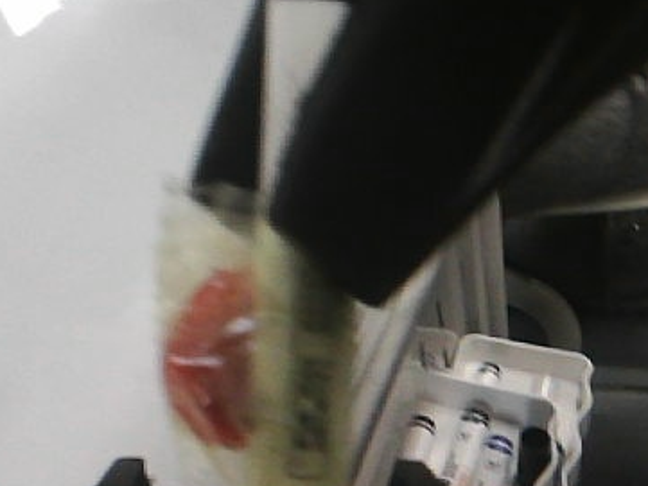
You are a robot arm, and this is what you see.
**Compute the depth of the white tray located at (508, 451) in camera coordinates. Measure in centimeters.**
45.0 cm

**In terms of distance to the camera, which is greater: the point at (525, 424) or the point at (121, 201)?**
The point at (525, 424)

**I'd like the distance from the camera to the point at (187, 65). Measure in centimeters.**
31.7 cm

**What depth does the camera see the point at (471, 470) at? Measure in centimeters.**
44.4 cm

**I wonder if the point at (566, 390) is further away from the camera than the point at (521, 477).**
Yes

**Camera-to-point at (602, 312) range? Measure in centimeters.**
89.2 cm

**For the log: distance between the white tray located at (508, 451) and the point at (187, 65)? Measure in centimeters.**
25.7 cm

